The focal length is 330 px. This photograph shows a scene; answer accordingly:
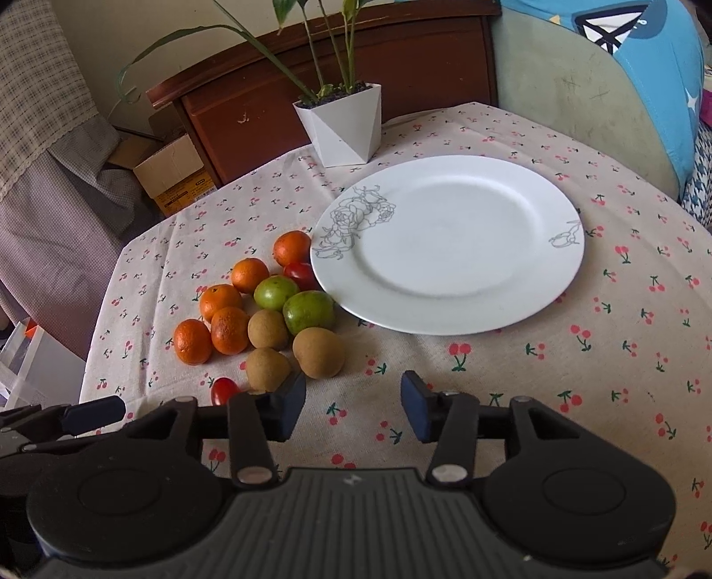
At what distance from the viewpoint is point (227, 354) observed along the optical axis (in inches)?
8.39

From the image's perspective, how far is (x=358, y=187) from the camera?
0.977 feet

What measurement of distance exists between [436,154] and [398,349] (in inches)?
9.97

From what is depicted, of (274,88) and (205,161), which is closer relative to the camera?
(274,88)

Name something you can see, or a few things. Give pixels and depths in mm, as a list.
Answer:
- bare white plate [450,243]: 233 mm
- fruits [267,312]: 205 mm

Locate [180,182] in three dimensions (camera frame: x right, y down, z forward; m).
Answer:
(-0.310, -0.212, 0.520)

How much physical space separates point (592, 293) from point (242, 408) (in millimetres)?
212

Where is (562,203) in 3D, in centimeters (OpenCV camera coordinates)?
(16.5, -7.5, 21.3)

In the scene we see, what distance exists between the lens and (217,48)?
0.568 meters

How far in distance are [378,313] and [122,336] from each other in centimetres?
25.0

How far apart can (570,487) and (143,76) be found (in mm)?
935

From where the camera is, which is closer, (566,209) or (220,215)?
(566,209)

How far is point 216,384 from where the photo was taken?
0.611ft

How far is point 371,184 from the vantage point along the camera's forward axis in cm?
29.7

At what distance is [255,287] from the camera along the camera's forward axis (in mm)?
243

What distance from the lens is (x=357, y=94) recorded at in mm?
307

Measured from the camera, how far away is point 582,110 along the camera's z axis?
0.294 m

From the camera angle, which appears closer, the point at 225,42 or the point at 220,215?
the point at 220,215
